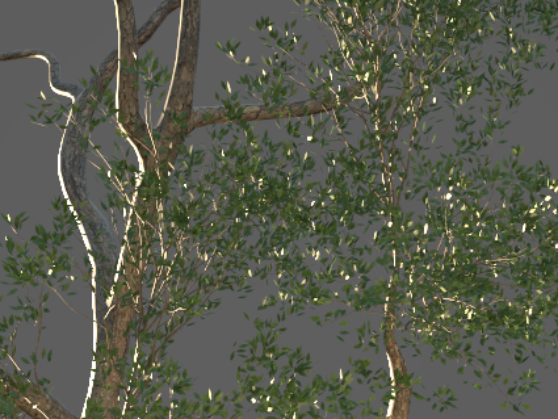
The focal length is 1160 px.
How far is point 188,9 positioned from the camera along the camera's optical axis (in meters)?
11.7

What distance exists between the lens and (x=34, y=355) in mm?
7933

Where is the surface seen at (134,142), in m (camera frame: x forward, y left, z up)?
(11.78, 1.41, 0.65)

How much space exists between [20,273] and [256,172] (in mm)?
1602

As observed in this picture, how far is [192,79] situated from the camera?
11807 millimetres

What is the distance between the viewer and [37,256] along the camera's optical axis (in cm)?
733

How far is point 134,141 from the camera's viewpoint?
38.6 feet

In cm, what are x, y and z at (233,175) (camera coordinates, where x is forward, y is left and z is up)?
(808, 31, 23)

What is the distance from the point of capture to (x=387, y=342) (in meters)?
9.24

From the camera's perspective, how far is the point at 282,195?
7.86 metres

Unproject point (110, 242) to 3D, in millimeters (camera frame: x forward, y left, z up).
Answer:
(13240, 1855, -378)

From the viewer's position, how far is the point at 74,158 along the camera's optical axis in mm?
14161

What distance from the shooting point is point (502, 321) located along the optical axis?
7.14 meters
